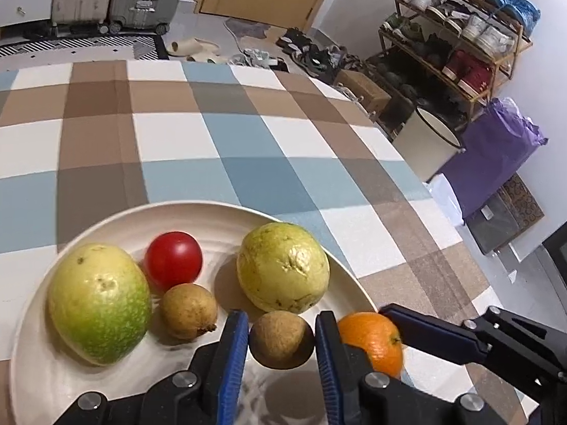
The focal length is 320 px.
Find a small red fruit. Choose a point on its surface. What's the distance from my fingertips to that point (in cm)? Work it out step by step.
Where the fingertips would meet: at (281, 319), depth ≈ 13.1 cm
Small red fruit: at (175, 253), depth ≈ 14.7 cm
Ahead = object depth − fingertip depth = 14.7 − 13.1 = 1.6 cm
Right of the fingertips ≈ -5.1 cm
Down from the fingertips ≈ -2.7 cm
Total distance = √(ahead² + right² + down²) = √(1.6² + (-5.1)² + (-2.7)²) = 6.0 cm
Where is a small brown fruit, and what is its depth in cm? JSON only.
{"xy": [280, 338], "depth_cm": 11.6}
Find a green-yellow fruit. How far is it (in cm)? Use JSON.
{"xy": [98, 292], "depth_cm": 10.5}
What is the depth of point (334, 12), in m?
1.921
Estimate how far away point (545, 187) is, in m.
1.042
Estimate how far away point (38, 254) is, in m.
0.144
